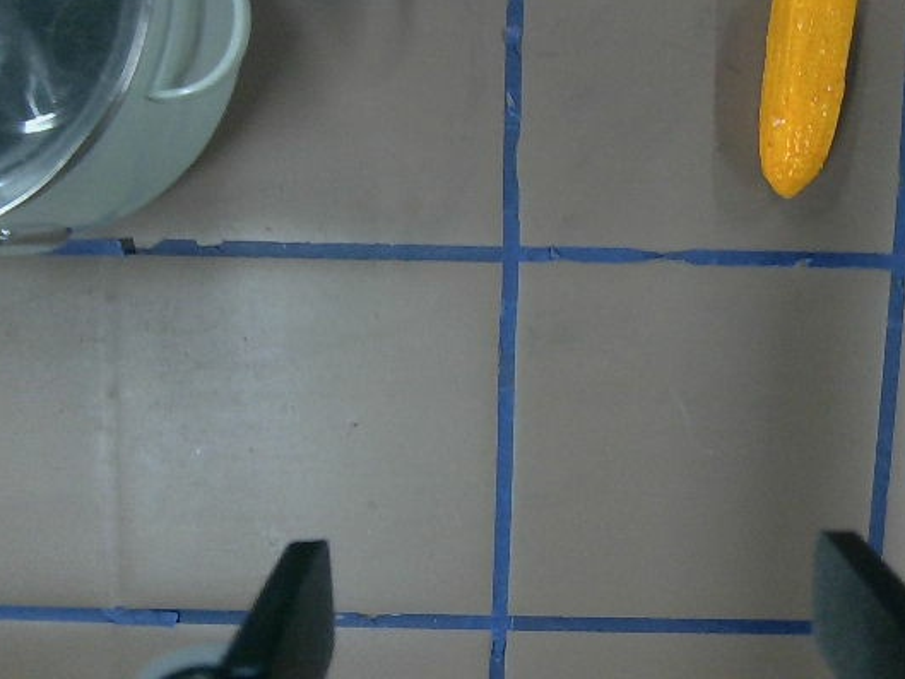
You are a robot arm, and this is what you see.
**How far do I shift left or right to line up with the corn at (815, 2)?
[1] right by 6.0 in
[2] left by 6.0 in**
[1] right by 6.0 in

**From the camera's perspective on the wrist, up or down to point at the corn?
[1] down
[2] up**
[2] up

**By how much should the gripper move forward to bring its tips level with the corn?
[1] 11.1 in
[2] 18.5 in**
[1] 11.1 in

